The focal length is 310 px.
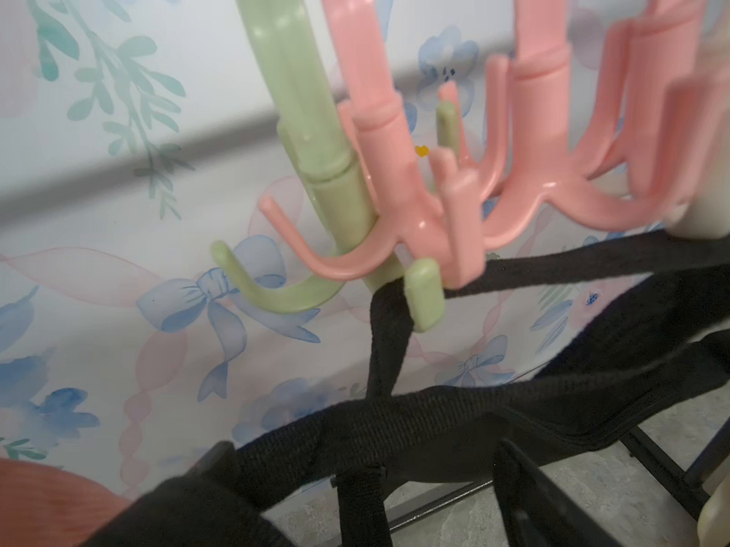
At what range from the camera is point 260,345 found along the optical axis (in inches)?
13.98

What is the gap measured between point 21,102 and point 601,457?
2.321 feet

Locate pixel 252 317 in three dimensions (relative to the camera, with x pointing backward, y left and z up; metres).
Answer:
(-0.336, 0.123, -0.046)

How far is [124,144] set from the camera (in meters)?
0.234

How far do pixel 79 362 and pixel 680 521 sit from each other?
69.3 centimetres

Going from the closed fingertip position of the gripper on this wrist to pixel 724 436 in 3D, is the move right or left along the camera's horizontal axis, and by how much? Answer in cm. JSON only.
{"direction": "right", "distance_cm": 37.6}

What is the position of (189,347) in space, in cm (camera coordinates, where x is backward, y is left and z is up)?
(-32.4, 18.6, -7.4)

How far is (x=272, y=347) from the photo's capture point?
0.363 m

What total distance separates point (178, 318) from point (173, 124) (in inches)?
6.64

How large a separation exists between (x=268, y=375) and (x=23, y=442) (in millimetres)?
239

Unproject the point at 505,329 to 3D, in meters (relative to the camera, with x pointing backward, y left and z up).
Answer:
(-0.505, -0.233, -0.087)

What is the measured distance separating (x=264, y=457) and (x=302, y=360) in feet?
1.032

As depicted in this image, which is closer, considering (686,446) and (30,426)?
(30,426)

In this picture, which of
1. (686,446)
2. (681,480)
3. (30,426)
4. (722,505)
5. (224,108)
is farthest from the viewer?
(686,446)

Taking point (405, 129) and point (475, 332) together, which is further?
point (475, 332)

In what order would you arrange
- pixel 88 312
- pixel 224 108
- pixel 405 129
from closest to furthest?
pixel 405 129 → pixel 224 108 → pixel 88 312

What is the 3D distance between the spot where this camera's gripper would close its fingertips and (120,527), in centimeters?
6.0

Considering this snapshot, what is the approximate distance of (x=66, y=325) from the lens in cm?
27.2

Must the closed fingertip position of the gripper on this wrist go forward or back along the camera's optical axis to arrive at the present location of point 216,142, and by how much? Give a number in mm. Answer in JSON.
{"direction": "forward", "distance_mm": 160}

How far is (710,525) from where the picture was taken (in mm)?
335

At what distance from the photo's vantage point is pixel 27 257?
241 millimetres

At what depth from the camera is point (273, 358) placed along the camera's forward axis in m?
0.371

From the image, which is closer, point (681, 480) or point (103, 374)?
point (103, 374)

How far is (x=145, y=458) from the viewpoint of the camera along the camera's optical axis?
0.367m

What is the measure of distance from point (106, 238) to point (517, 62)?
1.019 feet

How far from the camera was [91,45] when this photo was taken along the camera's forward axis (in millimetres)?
207

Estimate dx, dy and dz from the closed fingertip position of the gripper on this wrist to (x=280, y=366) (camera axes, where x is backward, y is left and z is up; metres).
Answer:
(-0.284, 0.105, -0.056)
